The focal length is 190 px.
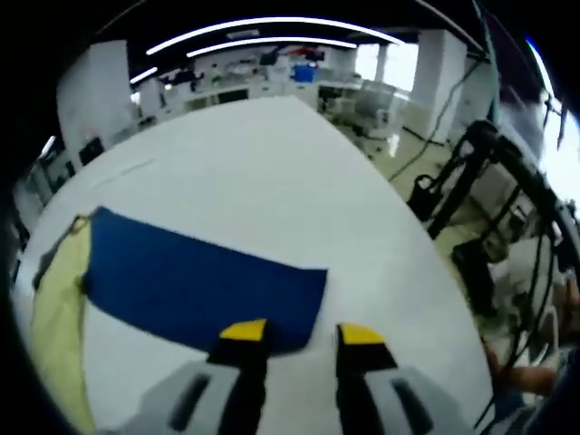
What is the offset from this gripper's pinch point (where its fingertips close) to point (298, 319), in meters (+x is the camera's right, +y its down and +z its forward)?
(-0.011, 0.004, -0.003)

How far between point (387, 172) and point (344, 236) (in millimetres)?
1991

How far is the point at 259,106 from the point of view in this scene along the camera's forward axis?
0.604 metres

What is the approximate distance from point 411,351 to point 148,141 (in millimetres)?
862

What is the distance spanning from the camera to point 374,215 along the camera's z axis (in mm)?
199

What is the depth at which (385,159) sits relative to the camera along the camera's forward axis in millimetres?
2041

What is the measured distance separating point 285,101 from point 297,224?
0.744 m

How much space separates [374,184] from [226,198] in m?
0.196

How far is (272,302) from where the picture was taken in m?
0.133

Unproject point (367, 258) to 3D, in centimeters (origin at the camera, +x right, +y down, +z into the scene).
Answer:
(6.2, 2.1, 16.1)

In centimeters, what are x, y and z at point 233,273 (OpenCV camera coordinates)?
(-5.3, 3.1, 14.7)

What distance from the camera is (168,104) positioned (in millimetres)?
1501

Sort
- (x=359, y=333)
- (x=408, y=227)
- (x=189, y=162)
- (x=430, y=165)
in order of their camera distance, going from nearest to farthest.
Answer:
(x=359, y=333)
(x=408, y=227)
(x=189, y=162)
(x=430, y=165)

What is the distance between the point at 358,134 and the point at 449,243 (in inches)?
66.84

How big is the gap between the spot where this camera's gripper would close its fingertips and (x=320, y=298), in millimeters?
12

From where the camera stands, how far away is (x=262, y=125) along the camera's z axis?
0.417 meters

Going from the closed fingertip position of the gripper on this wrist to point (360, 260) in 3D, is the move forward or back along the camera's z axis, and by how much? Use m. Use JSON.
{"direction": "forward", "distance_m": 0.032}

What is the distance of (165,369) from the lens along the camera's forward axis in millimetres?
92

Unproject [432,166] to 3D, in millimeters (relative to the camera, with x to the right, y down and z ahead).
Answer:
(1884, -959, 2058)

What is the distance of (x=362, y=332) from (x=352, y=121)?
2.216 m

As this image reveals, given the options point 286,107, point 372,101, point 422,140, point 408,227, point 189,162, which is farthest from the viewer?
point 422,140

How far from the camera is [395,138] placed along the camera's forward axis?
2.661m

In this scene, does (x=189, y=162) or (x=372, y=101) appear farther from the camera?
(x=372, y=101)

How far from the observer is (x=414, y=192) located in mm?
1186

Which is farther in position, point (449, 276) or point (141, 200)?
point (141, 200)

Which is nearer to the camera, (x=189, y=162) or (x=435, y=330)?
(x=435, y=330)

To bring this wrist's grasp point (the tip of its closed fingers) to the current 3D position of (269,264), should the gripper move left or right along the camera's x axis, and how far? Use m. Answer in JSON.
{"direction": "left", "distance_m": 0.035}
